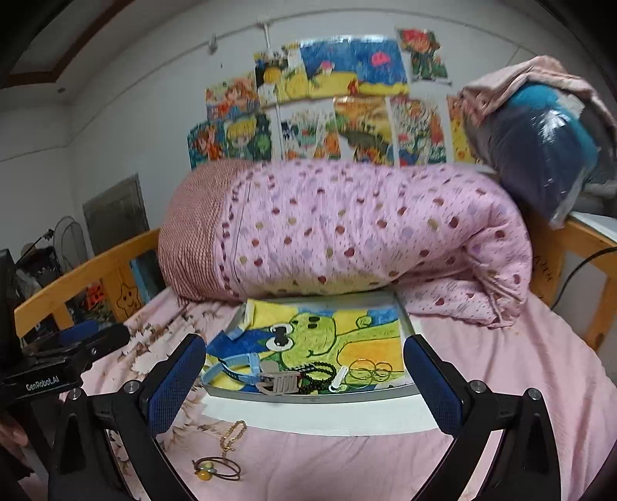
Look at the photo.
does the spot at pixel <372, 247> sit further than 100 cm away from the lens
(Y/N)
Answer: N
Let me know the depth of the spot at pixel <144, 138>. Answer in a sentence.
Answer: It's about 111.8 cm away.
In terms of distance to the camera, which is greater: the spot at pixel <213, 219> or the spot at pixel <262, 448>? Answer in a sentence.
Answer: My answer is the spot at pixel <213, 219>.
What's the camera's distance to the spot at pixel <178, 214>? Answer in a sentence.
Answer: The spot at pixel <178, 214> sits about 59.8 cm away.
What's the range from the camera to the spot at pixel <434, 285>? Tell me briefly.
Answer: Approximately 43.8 cm.
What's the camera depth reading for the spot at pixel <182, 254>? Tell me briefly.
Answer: Approximately 54.8 cm.
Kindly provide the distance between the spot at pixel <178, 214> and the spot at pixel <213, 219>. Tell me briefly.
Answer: ~14.8 cm
